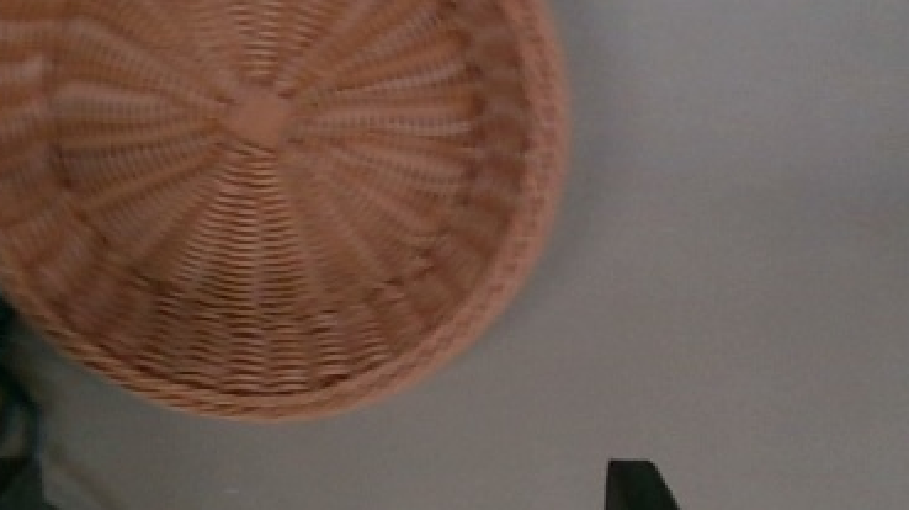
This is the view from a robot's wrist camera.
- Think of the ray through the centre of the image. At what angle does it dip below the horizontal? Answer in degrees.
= 72
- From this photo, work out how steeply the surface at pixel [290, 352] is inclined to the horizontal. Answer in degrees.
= 51
